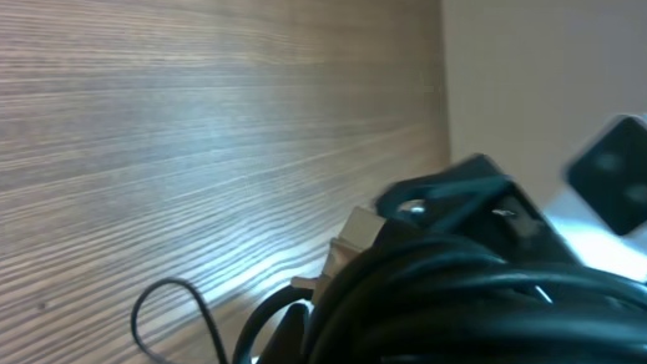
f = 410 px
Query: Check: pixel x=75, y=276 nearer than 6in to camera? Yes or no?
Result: no
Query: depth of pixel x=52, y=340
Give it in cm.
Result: ~30.4cm
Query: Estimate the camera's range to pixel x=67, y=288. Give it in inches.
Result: ~12.2in
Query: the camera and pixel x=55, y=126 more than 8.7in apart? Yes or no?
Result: yes
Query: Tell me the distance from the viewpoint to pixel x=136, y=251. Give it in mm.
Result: ~351mm
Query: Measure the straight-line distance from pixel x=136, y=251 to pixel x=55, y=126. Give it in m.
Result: ~0.120m
